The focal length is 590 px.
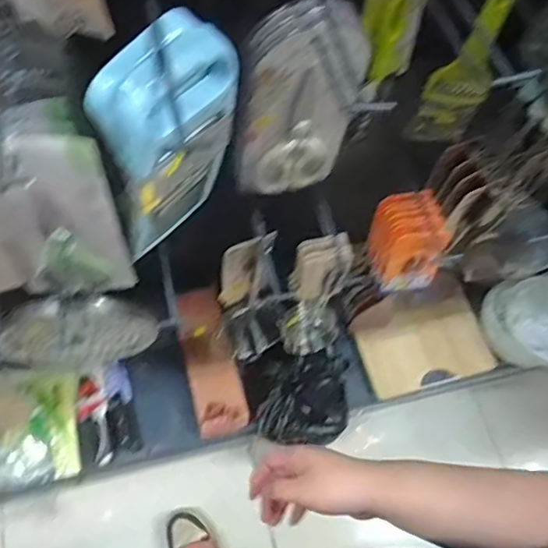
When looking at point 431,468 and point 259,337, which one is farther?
point 259,337

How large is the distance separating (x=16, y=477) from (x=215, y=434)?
16.22 inches

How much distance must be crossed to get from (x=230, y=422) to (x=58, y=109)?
0.939m

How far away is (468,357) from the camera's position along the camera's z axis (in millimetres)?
1382

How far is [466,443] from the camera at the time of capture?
157.9 cm

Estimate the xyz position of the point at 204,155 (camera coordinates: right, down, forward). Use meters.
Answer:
(-0.071, -0.122, 0.595)

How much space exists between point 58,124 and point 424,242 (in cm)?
51.6

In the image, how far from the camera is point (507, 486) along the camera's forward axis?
52.6cm

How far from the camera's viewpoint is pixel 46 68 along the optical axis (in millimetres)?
503

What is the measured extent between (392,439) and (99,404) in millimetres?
845

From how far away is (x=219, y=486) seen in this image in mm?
1760

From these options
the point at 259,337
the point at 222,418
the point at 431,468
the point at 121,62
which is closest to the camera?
the point at 121,62

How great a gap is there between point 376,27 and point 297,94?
12.0cm

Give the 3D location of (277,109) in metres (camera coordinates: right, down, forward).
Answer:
(0.004, -0.170, 0.599)

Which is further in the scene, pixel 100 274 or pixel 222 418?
pixel 222 418

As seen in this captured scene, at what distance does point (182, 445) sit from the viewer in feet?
4.311

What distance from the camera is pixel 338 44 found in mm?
504

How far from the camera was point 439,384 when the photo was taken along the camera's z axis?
4.484 feet

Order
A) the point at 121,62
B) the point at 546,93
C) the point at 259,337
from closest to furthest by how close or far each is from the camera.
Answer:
the point at 121,62
the point at 546,93
the point at 259,337

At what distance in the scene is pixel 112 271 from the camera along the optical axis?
637mm

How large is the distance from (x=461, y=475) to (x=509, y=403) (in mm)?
1006

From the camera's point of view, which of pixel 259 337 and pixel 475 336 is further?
pixel 475 336

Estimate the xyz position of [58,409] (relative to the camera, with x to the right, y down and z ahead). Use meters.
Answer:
(-0.457, 0.286, 1.243)
